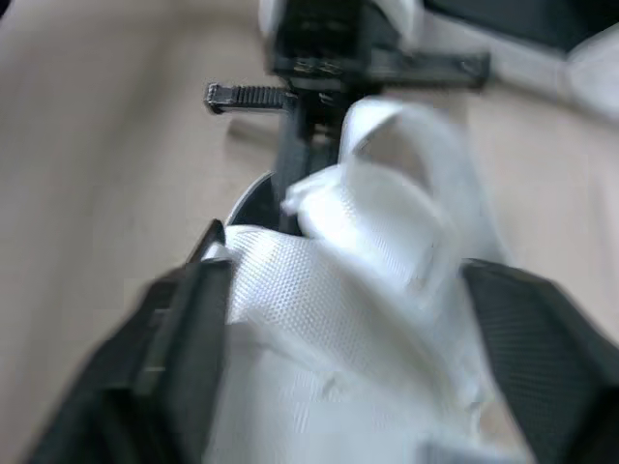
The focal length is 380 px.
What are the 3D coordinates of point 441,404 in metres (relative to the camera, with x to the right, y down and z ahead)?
(0.040, 0.051, 0.111)

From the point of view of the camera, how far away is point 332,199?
11.9cm

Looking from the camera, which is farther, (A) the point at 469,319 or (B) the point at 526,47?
(B) the point at 526,47

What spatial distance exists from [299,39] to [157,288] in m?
0.103

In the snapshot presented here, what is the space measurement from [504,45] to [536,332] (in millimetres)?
200

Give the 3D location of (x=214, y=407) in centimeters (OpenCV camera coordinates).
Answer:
(-1.9, 3.5, 7.5)

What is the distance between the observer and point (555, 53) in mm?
209

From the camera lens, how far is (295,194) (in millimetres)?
130

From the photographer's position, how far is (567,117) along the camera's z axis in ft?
0.754

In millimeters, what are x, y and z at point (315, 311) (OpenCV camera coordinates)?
(2, 22, 106)

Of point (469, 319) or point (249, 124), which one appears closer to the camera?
point (469, 319)

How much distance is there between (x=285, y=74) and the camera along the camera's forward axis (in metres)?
0.136

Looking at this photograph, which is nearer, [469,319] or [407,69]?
[469,319]

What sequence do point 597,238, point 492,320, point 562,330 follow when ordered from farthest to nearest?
point 597,238
point 492,320
point 562,330

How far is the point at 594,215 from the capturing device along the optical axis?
0.203 m

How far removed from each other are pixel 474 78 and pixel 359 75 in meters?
0.044

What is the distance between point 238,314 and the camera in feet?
0.340

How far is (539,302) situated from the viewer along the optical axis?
0.073 meters

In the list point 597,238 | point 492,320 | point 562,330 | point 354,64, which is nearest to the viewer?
point 562,330

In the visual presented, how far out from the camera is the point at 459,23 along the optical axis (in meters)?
0.208

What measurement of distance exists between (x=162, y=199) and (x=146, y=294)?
0.118 metres

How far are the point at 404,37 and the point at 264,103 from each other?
0.210ft

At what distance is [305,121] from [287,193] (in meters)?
0.036
